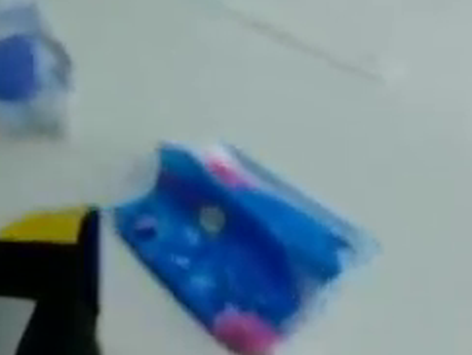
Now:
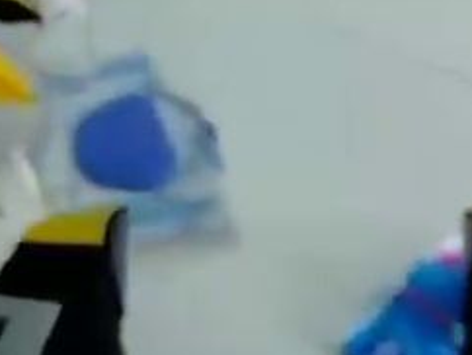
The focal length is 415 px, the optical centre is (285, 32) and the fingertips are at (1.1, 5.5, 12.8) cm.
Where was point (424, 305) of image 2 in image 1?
[177, 186]
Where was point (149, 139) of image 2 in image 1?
[22, 66]
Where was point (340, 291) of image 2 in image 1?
[129, 179]
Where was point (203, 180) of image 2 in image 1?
[52, 96]
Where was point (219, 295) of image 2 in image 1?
[42, 172]
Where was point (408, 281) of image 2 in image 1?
[162, 163]
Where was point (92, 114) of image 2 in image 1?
out of view
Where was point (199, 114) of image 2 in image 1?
[64, 51]
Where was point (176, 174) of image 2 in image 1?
[35, 91]
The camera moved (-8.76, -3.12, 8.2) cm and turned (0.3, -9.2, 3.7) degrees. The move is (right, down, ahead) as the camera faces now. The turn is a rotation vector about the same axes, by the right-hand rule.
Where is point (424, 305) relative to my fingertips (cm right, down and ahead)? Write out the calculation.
In image 1: (177, 186)
Lens distortion: too large to triangulate
Depth ≈ 15.6 cm
Right of the camera ≈ 6.5 cm
Down from the camera ≈ 12.9 cm
Offset = (right, down, depth) - fingertips = (6.5, 12.9, 15.6) - (1.1, 5.5, 12.8) = (5.4, 7.4, 2.8) cm
Would closing now pinch that exact spot? no
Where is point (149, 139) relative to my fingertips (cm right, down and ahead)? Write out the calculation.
In image 1: (22, 66)
Lens distortion: large, but it mostly cancels out here
Without the rotation = (22, 66) rotated by (-0.3, 9.2, -3.7) degrees = (110, 79)
Parallax in y = 79 - 139 = -60 px
Pixels from centre = 79 - 32 = 47 px
Depth = (focal length · move down - pixels from centre · move ahead) / parallax = (415 · (-3.12) - 47 · 8.2) / (-60) = (-1294.8 - 385.4) / (-60) = -1680.2 / (-60) = 28.0 cm
Right of the camera ≈ -9.8 cm
Down from the camera ≈ 7.7 cm
Offset = (right, down, depth) - fingertips = (-9.8, 7.7, 28.0) - (1.1, 5.5, 12.8) = (-10.9, 2.2, 15.2) cm
Would closing now pinch that exact spot? no
